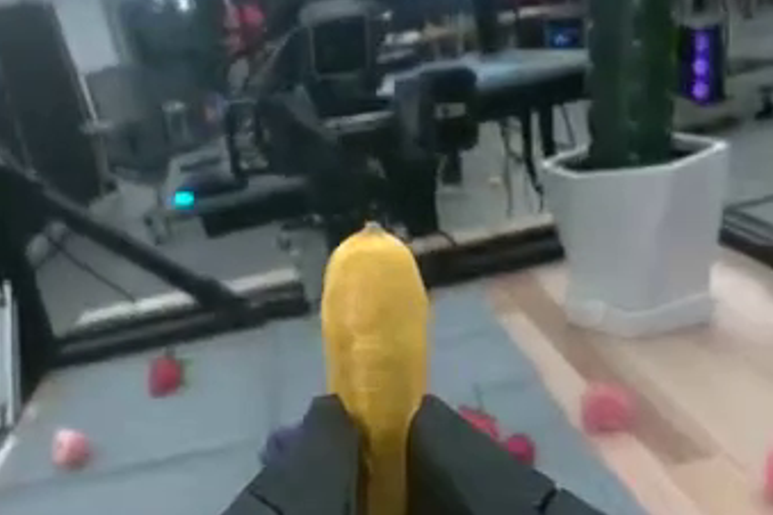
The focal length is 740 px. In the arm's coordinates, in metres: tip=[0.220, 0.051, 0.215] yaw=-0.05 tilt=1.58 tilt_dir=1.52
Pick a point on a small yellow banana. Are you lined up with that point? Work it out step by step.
Small yellow banana: pixel (372, 370)
Spot straight below the gripper: (376, 421)
Gap right in the image ≈ 0.000 m
Gap up in the image ≈ -0.008 m (as if seen from straight overhead; perspective puts the point's pixel above the landing spot)
Image right, in the arm's axes = (cos(yaw), sin(yaw)) = (cos(-0.05), sin(-0.05)) = (0.999, -0.050)
Image up, in the arm's axes = (-sin(yaw), cos(yaw)) = (0.050, 0.999)
Move = gap right × image right + gap up × image up = 0.000 × (0.999, -0.050) + (-0.008) × (0.050, 0.999) = (0.000, -0.008) m
Goal = tip + move = (0.220, 0.051) + (0.000, -0.008) = (0.220, 0.043) m
Length of the move = √(0.000² + (-0.008)²) = 0.008 m
Lined up (within 0.02 m)? 0.008 < 0.02, so yes
